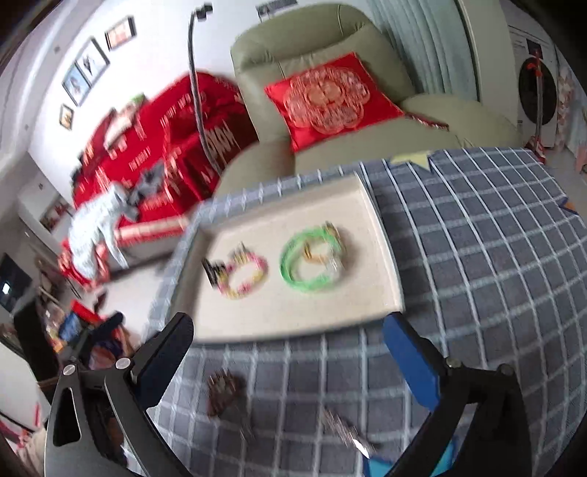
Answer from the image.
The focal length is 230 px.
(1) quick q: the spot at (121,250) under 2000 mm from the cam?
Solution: yep
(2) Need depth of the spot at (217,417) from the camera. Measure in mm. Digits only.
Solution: 194
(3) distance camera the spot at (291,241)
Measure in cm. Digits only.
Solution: 31.0
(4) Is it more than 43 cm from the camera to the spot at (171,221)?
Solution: yep
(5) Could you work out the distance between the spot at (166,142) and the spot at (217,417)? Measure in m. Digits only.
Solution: 1.095
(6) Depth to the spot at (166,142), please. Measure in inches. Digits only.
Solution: 34.4
